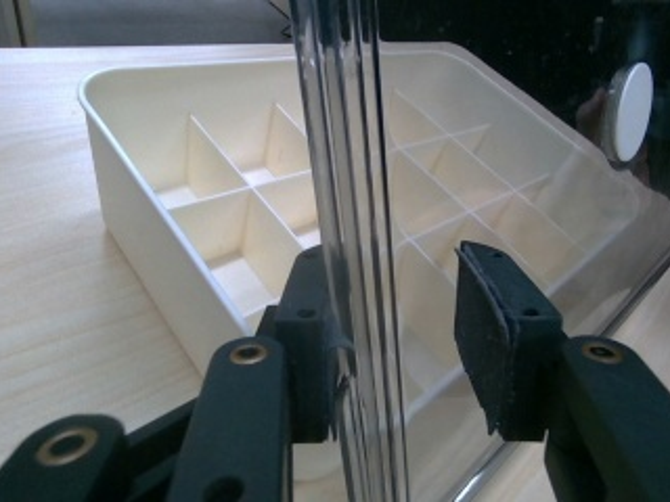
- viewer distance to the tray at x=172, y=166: 26.1 centimeters
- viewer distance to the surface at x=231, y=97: 25.9 centimeters
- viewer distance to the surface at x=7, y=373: 18.7 centimeters
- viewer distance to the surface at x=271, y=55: 42.7 centimeters
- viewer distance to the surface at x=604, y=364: 6.6 centimeters
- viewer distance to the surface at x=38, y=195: 24.7 centimeters
